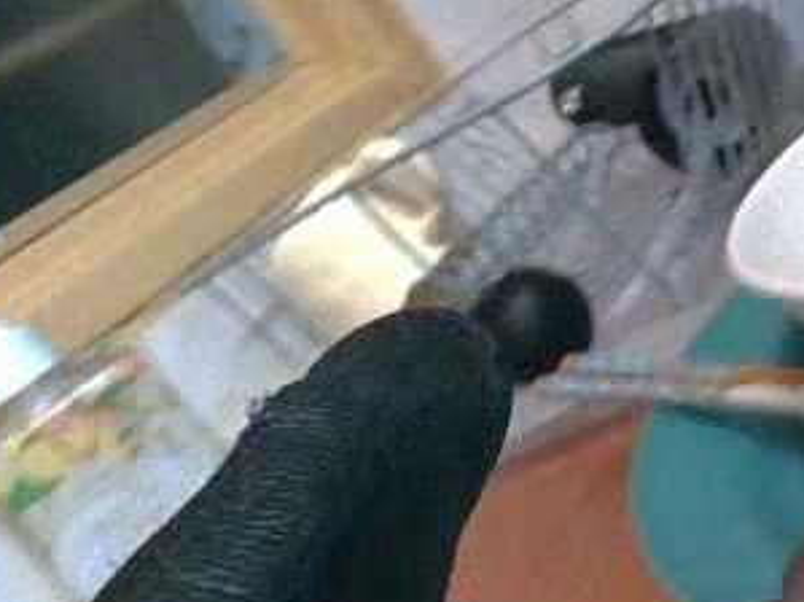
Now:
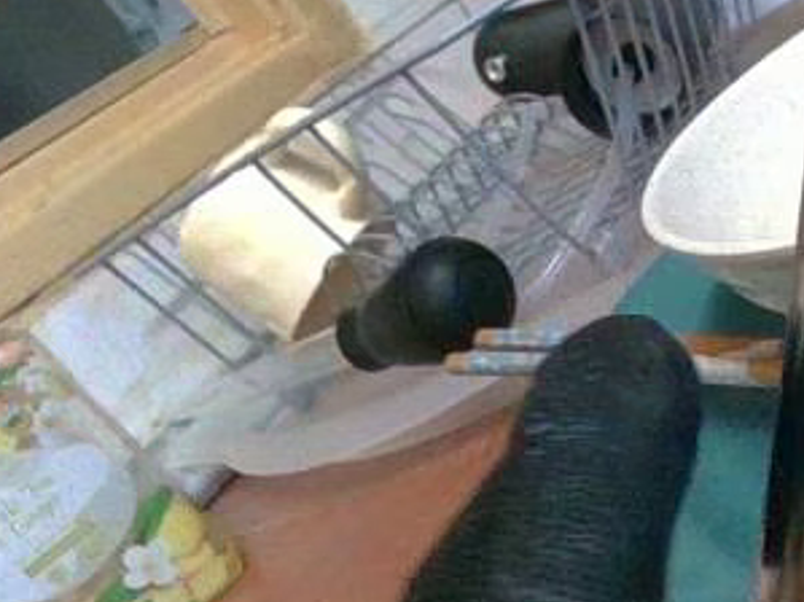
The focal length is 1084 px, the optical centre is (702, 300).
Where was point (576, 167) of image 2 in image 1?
[648, 197]
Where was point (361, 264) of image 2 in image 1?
[440, 287]
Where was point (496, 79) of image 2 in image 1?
[570, 110]
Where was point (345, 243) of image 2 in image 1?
[427, 267]
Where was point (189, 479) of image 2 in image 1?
hidden
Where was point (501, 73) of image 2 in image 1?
[576, 105]
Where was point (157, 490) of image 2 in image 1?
hidden
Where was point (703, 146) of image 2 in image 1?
[785, 187]
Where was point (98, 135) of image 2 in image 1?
[194, 160]
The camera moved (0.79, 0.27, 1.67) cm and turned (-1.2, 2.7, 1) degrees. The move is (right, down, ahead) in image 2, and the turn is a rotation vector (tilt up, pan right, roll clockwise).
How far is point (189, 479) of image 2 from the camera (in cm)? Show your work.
Match in image 1: hidden, so can't triangulate
Estimated depth ≈ 51.0 cm
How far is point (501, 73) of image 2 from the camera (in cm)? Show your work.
Match in image 1: (576, 105)
Lens distortion: small
With the camera's turn undone = (576, 105) rotated by (1.2, -2.7, -1) degrees = (520, 83)
Parallax in x = 520 - 501 = 19 px
Pixels from centre = 520 - 702 = -182 px
Depth = (focal length · move right - pixels from centre · move ahead) / parallax = (1084 · 0.79 - (-182) · 1.67) / 19 = (856.36 - (-303.94)) / 19 = 1160.3 / 19 = 61.1 cm
